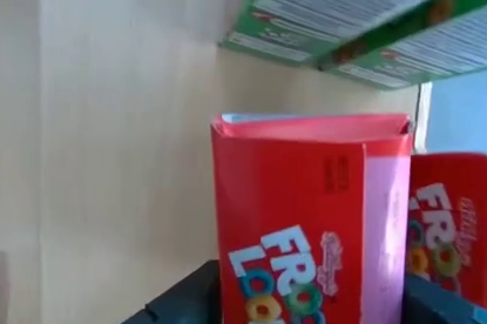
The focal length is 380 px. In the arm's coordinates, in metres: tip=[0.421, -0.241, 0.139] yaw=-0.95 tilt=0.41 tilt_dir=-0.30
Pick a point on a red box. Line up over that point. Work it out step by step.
Red box: pixel (295, 257)
Spot straight below the gripper: (303, 275)
Offset right in the image ≈ -0.016 m
Offset up in the image ≈ 0.014 m
Image right, in the arm's axes = (cos(yaw), sin(yaw)) = (cos(-0.95), sin(-0.95)) = (0.582, -0.813)
Image up, in the arm's axes = (-sin(yaw), cos(yaw)) = (0.813, 0.582)
Move = offset right × image right + offset up × image up = -0.016 × (0.582, -0.813) + 0.014 × (0.813, 0.582) = (0.002, 0.021) m
Goal = tip + move = (0.421, -0.241) + (0.002, 0.021) = (0.423, -0.220) m
Distance to move = √(0.002² + 0.021²) = 0.021 m
Lined up to begin with (within 0.02 m)? 0.021 ≥ 0.02, so no
